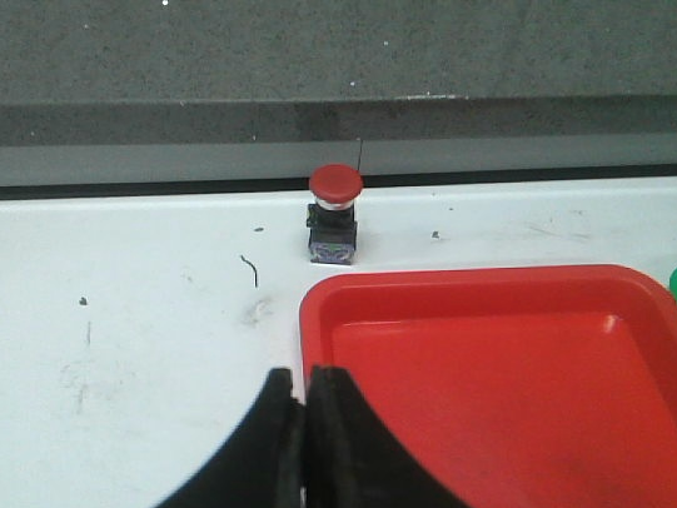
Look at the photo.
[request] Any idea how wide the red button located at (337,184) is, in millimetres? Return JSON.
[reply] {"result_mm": 37}
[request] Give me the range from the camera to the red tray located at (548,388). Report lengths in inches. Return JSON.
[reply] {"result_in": 16.3}
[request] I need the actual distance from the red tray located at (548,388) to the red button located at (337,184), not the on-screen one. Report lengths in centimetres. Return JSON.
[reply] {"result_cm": 20.0}
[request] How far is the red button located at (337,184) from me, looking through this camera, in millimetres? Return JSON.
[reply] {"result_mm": 435}
